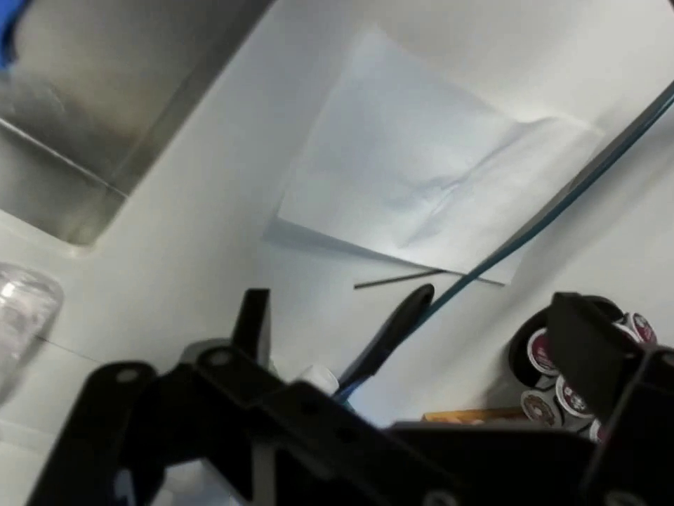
Which one is farther, camera-wise: the counter at (189, 239) or pixel (544, 391)? -> pixel (544, 391)
Which one is farther, camera-wise: pixel (113, 256) or pixel (302, 402)? -> pixel (113, 256)
Which one is farther, camera-wise: pixel (497, 213) or pixel (263, 111)? -> pixel (497, 213)
Which one is farther, camera-wise: pixel (625, 191) or pixel (199, 166)? -> pixel (625, 191)
What is the distance between pixel (113, 256) and the counter at (189, 239), measured point to point? -> 7.1 cm
Q: distance between pixel (263, 111) and pixel (199, 166)? -> 7.2 cm
Tell me how far it is between pixel (625, 191) and pixel (302, 402). -> 54.4 cm
What's the distance between pixel (544, 391) and pixel (497, 213)? -> 21.1 cm
